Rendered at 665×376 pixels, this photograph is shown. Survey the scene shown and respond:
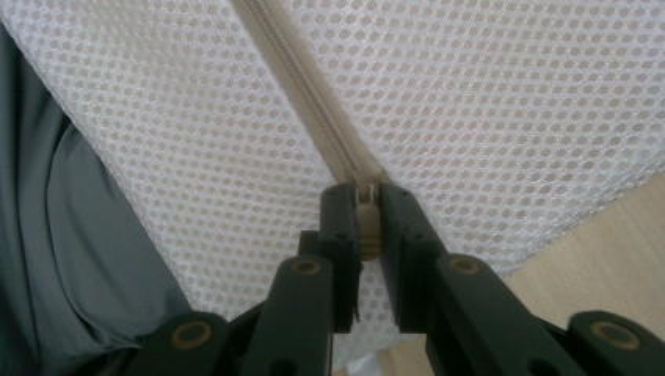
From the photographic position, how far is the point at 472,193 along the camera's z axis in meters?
0.121

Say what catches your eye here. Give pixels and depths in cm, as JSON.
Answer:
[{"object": "zipper", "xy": [303, 86], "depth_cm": 9.7}]

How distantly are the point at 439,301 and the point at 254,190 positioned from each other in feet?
0.201

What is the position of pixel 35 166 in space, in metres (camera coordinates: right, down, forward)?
(-0.166, -0.012, 0.189)

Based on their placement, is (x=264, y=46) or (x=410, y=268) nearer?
(x=410, y=268)

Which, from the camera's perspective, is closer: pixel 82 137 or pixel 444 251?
pixel 444 251

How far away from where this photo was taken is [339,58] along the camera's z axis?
10.9 cm

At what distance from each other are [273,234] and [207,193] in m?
0.025

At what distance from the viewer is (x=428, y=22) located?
4.64 inches

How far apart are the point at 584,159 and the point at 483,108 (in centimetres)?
3.8

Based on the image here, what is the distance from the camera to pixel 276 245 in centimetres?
10.3

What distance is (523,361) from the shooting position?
47 mm

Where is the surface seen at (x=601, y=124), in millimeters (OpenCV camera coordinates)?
(92, -22, 115)

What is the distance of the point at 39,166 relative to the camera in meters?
0.189

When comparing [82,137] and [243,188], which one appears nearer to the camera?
[243,188]

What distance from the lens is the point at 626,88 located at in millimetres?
114

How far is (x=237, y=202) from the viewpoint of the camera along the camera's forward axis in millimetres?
104

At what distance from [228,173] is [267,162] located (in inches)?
0.52
